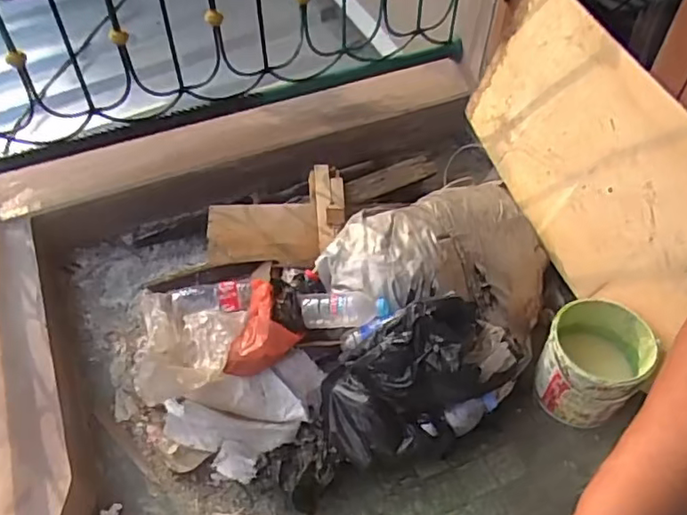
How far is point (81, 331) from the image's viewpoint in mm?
1370

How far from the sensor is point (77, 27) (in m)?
2.330

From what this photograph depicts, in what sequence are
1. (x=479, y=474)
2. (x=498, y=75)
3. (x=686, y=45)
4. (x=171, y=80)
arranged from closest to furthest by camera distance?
(x=686, y=45), (x=479, y=474), (x=498, y=75), (x=171, y=80)

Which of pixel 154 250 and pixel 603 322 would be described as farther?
pixel 154 250

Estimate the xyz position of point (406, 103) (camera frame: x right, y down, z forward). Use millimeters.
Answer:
(173, -423, 1681)

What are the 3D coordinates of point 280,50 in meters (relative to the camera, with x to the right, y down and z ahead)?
(-0.229, -0.759, 2.260)

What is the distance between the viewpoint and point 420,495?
1100mm

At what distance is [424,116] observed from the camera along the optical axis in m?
1.697

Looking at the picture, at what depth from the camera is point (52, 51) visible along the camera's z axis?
2047 mm

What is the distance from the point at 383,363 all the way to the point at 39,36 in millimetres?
1654

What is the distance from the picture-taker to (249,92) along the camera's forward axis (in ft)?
5.113

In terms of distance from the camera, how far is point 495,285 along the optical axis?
119.4 centimetres

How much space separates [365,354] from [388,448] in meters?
0.178

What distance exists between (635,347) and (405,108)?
2.872 ft

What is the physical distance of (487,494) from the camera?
3.620 ft

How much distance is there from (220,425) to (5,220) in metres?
0.772

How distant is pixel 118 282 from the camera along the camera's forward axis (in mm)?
1452

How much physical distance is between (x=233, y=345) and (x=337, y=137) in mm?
735

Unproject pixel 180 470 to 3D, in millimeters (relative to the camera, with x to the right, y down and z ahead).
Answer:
(-302, 394, 1109)

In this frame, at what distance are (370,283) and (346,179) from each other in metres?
0.477

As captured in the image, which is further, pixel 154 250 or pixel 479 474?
pixel 154 250

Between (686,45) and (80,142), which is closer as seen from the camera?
(686,45)

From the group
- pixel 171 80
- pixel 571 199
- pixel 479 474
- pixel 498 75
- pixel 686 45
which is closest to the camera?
pixel 686 45
